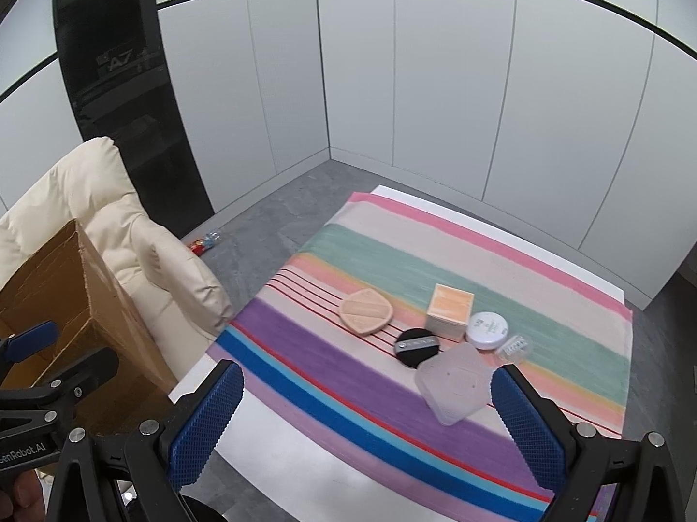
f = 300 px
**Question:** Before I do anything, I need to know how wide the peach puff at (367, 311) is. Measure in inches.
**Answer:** Approximately 2.7 inches.

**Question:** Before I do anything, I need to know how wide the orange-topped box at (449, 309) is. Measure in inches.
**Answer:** Approximately 2.0 inches.

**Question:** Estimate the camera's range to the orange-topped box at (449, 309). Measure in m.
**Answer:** Approximately 0.347 metres.

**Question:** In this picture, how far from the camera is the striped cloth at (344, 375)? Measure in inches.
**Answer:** Approximately 13.5 inches.

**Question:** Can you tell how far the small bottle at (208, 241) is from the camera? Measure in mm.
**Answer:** Approximately 1145 millimetres.

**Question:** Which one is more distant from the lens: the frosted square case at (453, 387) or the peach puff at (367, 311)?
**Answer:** The peach puff.

